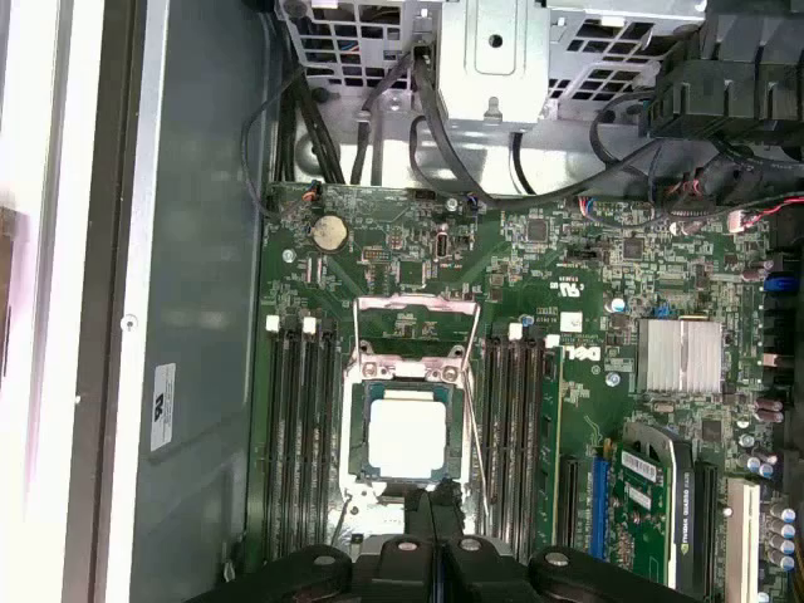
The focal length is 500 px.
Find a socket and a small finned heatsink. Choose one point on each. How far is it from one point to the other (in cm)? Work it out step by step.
Socket: pixel (366, 496), depth ≈ 28.8 cm
Small finned heatsink: pixel (681, 356), depth ≈ 28.6 cm
Offset in the image plane ≈ 20.0 cm
Depth offset = 28.8 − 28.6 = 0.2 cm
Total distance = √(offset in the image plane² + depth offset²) = √(20.0² + 0.2²) = 20.0 cm
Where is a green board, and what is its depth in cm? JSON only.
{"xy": [591, 269], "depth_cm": 29.8}
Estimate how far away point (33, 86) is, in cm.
31.6
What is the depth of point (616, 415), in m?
0.295
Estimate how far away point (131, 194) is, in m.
0.144
